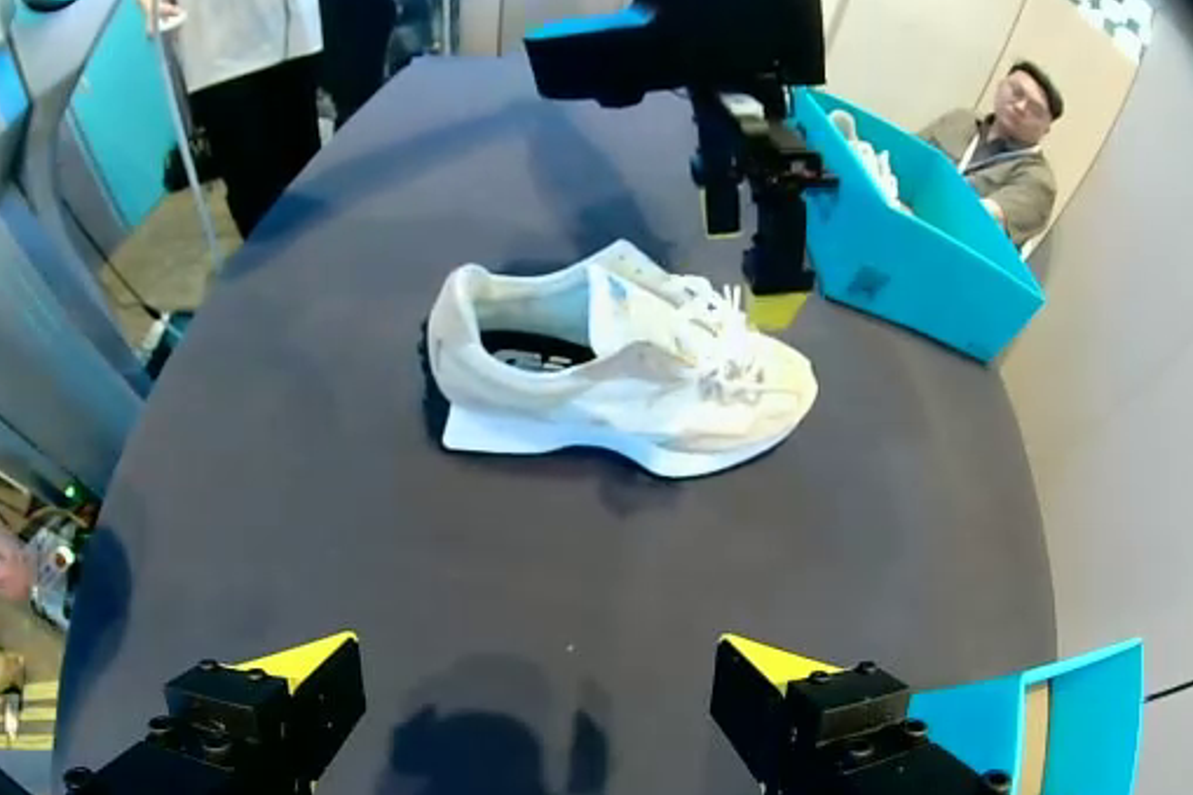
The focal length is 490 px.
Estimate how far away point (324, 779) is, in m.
0.241
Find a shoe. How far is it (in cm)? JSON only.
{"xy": [617, 355], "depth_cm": 26.2}
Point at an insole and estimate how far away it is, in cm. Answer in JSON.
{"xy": [523, 350], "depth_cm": 33.5}
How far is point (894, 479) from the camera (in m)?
0.363
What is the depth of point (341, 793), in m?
0.239
